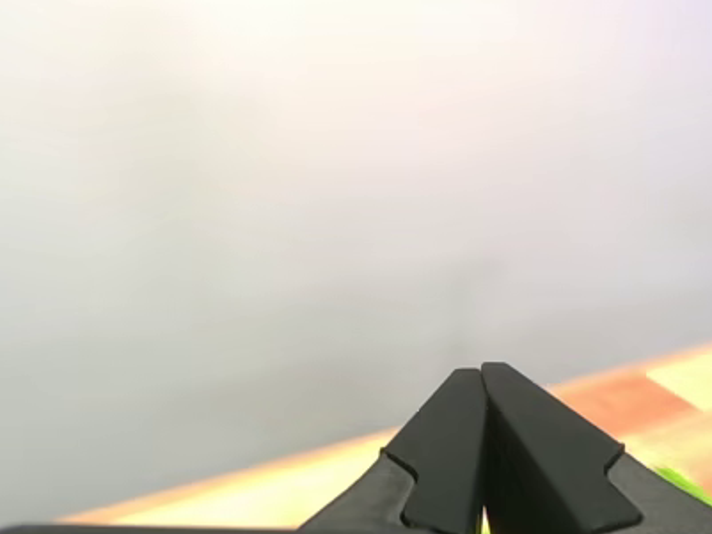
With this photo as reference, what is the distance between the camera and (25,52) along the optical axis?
2.859 ft

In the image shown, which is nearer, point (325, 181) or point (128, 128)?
point (128, 128)

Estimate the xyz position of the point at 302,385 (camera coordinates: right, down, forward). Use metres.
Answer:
(-0.087, 0.198, 1.175)

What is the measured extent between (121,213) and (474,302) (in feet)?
2.038

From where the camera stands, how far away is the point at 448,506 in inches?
2.42

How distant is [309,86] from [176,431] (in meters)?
0.567

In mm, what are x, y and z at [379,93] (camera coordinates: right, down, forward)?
(36, -264, 1061)

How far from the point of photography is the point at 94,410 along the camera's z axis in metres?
1.048

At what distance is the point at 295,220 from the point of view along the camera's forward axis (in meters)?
1.077

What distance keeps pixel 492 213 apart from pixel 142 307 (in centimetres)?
59.4

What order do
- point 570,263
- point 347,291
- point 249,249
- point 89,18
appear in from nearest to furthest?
1. point 89,18
2. point 249,249
3. point 347,291
4. point 570,263

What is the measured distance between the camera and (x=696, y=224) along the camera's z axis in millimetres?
1413

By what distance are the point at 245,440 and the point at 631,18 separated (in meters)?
0.981

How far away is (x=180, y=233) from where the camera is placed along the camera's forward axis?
39.95 inches

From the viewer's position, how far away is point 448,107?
1113 mm

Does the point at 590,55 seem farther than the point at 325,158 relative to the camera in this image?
Yes

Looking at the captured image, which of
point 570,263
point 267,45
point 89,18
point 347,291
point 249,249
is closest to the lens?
point 89,18

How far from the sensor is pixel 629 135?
127.2cm

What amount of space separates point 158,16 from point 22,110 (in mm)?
205

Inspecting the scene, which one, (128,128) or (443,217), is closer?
(128,128)

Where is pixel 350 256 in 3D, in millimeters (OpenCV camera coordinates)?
(-7, -17, 1134)

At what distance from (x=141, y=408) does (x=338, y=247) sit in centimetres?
38.5

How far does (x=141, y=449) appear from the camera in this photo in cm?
109.7
